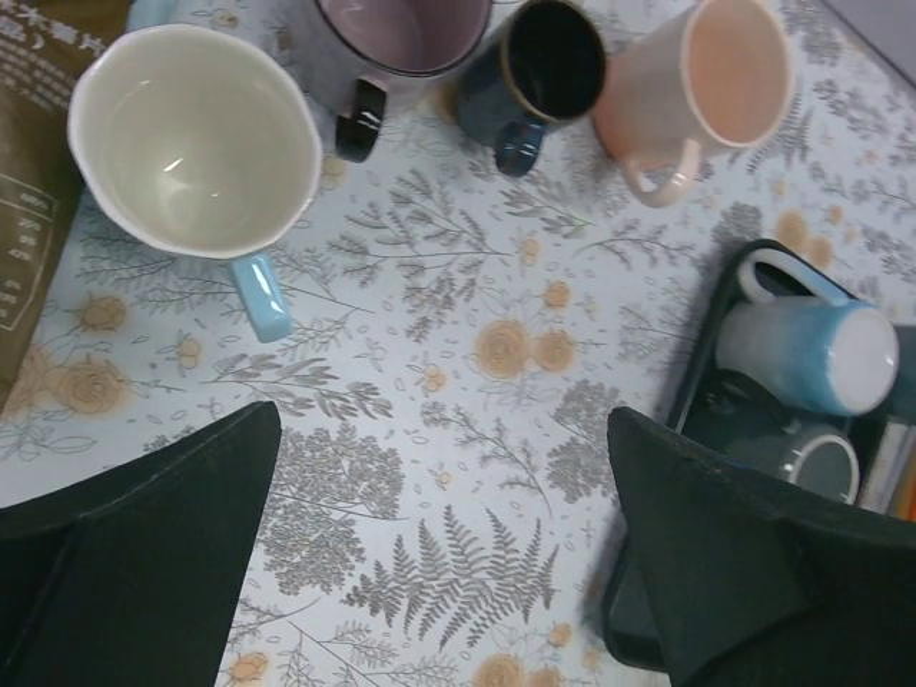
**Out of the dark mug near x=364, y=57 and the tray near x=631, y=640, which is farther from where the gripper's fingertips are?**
tray

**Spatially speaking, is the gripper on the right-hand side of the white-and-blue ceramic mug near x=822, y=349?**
No

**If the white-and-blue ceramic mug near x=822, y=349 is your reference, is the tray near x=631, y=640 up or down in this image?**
down

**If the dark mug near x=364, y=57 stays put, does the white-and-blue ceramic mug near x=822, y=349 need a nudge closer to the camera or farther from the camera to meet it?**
closer

